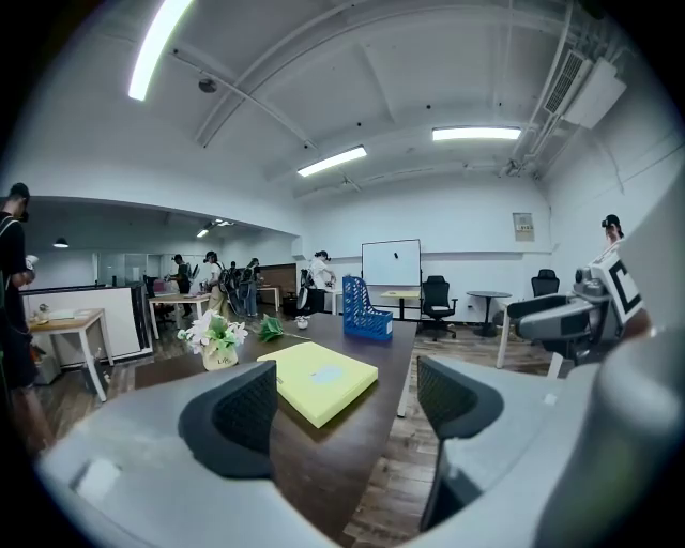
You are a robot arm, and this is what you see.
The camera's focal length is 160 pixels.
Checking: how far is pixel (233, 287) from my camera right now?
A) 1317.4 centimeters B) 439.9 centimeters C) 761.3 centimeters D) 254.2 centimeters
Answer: D)
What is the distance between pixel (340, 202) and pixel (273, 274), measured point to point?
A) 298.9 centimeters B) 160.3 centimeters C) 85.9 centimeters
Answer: A)
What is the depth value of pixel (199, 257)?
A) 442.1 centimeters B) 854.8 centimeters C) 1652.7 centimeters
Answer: A)
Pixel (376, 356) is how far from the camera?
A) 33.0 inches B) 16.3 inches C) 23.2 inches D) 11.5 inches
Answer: C)
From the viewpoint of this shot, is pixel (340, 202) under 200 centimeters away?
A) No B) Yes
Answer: A)
